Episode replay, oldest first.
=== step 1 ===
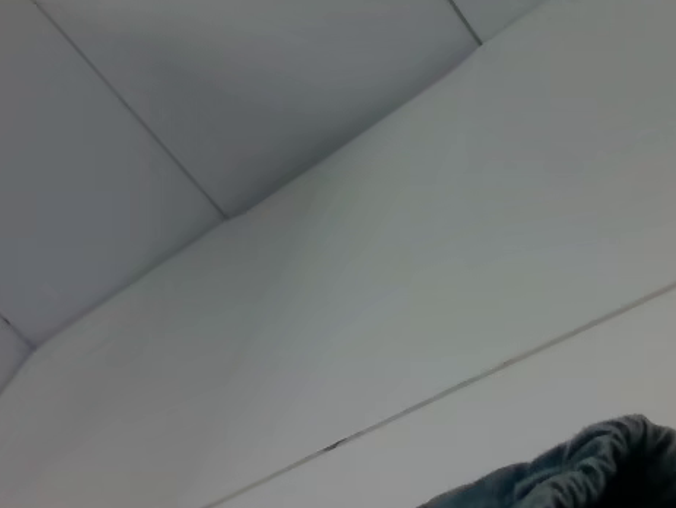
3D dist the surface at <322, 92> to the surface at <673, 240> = 59.3 cm.
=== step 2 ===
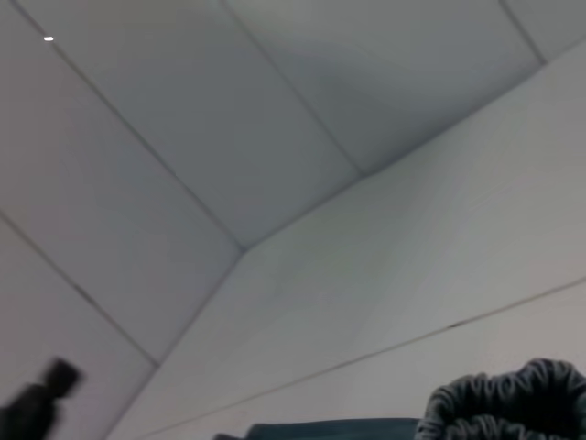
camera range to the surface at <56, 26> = 114.5 cm.
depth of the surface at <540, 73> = 86.1 cm.
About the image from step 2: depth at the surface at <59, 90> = 115.4 cm.
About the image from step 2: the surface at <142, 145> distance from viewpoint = 124.8 cm.
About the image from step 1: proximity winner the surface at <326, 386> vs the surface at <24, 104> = The surface at <326, 386>.
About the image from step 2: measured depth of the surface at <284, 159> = 113.9 cm.
